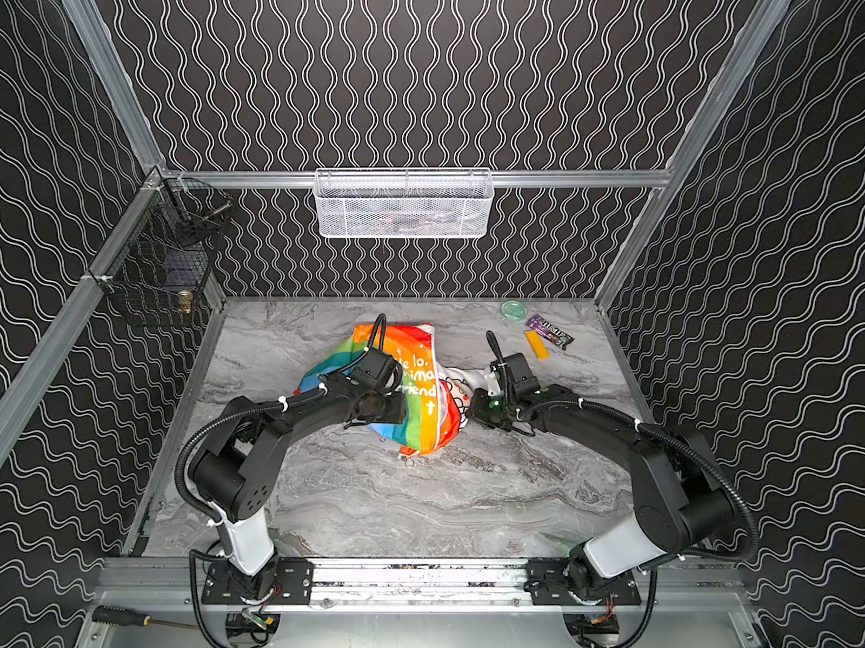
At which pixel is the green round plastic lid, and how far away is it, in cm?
(512, 309), 118.2 cm
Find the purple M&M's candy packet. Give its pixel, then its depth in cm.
(546, 329), 113.4 cm
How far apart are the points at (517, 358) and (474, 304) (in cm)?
50.4
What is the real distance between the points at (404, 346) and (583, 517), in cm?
52.7
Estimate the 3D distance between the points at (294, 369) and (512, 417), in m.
0.577
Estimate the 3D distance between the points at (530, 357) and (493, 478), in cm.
36.2
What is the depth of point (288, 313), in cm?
119.5
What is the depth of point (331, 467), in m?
0.901
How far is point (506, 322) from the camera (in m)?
1.167
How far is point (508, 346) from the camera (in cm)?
113.4
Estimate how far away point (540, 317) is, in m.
1.165
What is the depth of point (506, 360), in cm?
73.3
